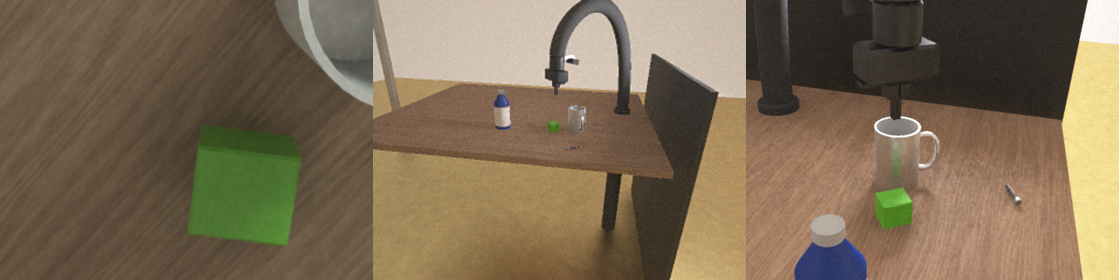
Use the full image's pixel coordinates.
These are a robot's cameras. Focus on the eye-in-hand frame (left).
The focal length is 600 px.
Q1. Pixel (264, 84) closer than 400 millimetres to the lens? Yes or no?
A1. Yes.

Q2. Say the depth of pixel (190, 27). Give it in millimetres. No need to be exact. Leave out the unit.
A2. 281

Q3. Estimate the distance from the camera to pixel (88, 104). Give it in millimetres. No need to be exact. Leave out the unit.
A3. 294

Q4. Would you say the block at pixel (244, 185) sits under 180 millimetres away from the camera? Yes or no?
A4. No.

